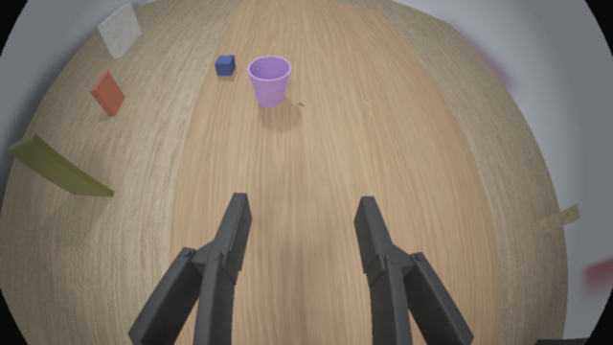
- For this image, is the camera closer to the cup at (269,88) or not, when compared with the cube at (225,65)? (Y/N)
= Y.
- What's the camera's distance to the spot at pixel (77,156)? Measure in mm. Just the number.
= 947
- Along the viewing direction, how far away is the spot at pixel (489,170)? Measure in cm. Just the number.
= 138.2
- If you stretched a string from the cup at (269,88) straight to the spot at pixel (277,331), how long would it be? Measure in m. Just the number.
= 0.424
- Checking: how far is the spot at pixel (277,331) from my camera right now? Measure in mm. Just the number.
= 249
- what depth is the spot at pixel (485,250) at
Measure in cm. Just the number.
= 33.8
